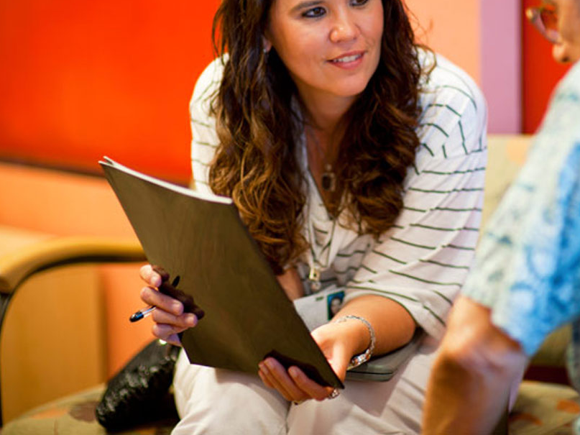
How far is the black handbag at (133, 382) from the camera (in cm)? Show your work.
Endpoints: (153, 340), (153, 425)
True size: about 11.2 cm
Size in the image = 425 - 340 = 85 px
Focal length: about 1940 px
Distance from the camera = focal length * true size / size in the image = 1940 * 11.2 / 85 = 255.6 cm
